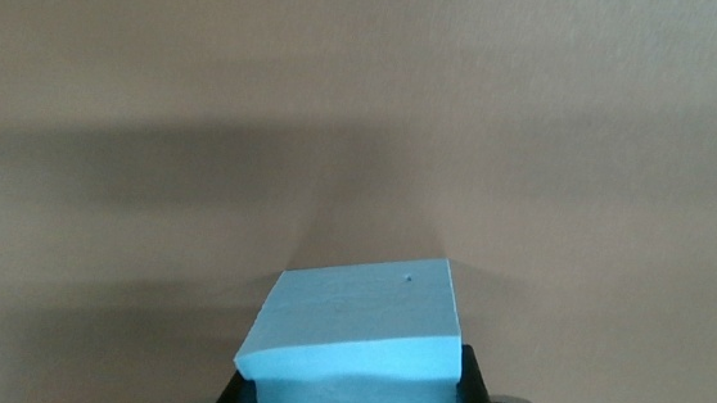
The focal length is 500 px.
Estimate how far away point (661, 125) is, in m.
0.168
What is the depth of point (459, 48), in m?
0.165
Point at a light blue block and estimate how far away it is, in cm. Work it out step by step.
Position in the image: (352, 348)
Edge pixels: (246, 376), (459, 376)
Size in pixels = 459 - 246 = 213 px
Actual size ≈ 5.7 cm
Depth = focal length × actual size / size in pixels = 500 × 5.7 / 213 = 13.4 cm
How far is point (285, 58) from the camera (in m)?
0.167
